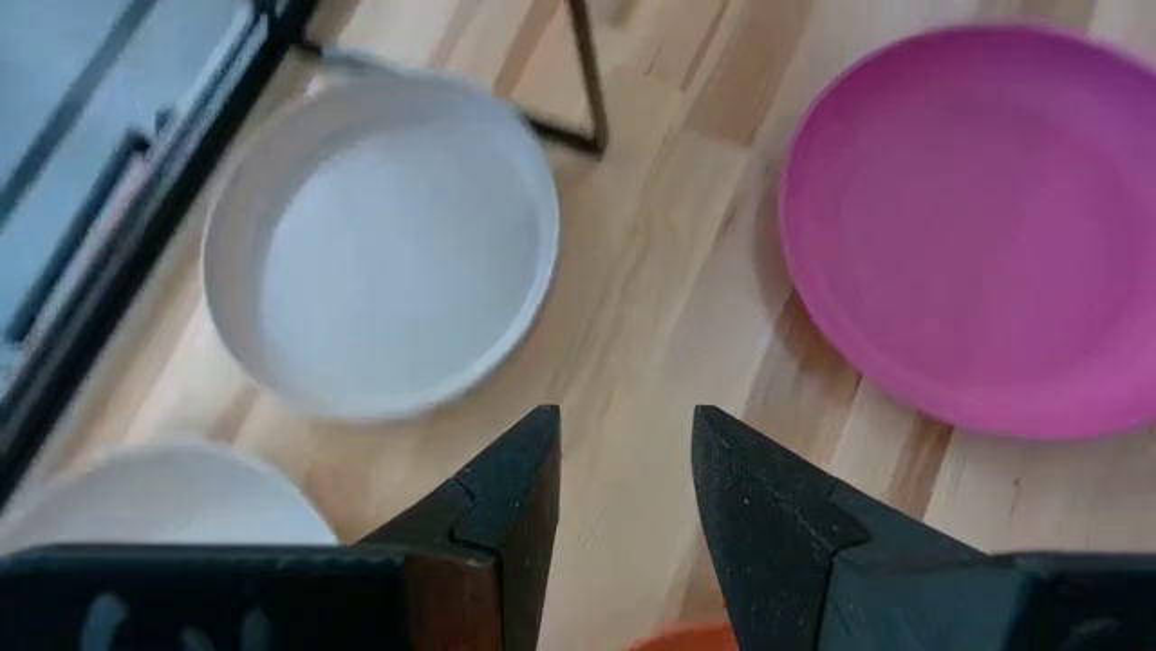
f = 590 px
[request] how wide is the off-white plate at pixel x=380, y=255, more than 30 cm?
A) Yes
B) No
[reply] B
[request] Looking at this photo, what's the depth of the off-white plate at pixel x=380, y=255?
A) 20.8 cm
B) 31.1 cm
[reply] B
